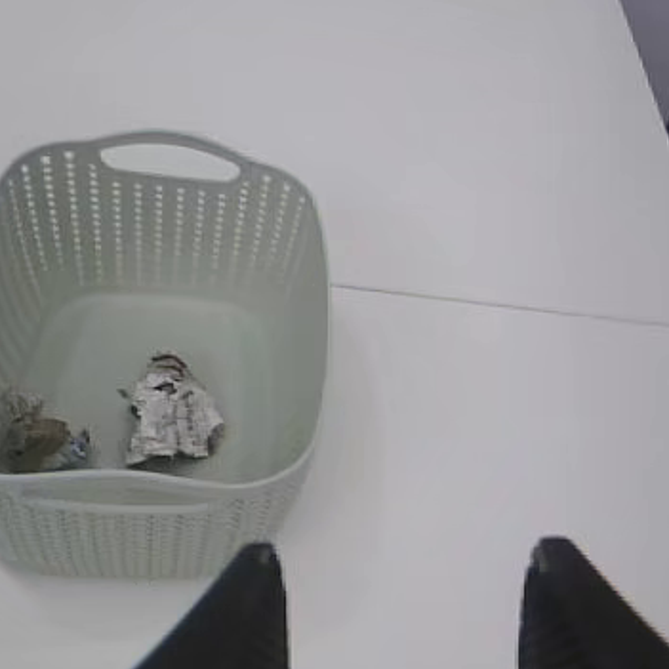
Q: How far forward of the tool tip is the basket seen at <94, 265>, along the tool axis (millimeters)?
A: Approx. 397 millimeters
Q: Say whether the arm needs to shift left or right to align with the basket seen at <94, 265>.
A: Left
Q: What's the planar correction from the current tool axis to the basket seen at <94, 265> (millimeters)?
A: Left: 161 millimeters, then down: 86 millimeters
